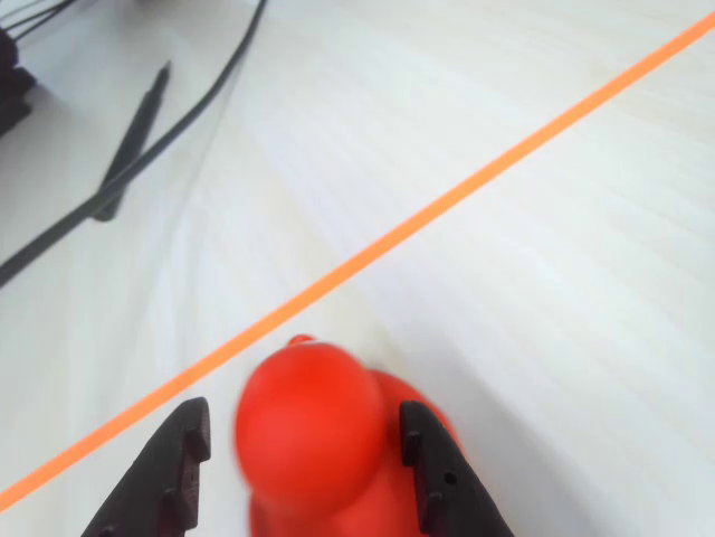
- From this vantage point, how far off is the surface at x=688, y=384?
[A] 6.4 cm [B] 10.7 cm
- [B]
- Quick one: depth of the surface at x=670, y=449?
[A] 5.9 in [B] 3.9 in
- [B]
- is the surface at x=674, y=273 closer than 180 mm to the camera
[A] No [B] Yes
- [B]
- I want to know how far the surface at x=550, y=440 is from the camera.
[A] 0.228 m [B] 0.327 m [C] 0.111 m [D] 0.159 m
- [C]
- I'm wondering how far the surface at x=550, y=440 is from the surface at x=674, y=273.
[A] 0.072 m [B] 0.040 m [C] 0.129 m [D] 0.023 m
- [A]
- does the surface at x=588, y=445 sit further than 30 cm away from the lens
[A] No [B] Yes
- [A]
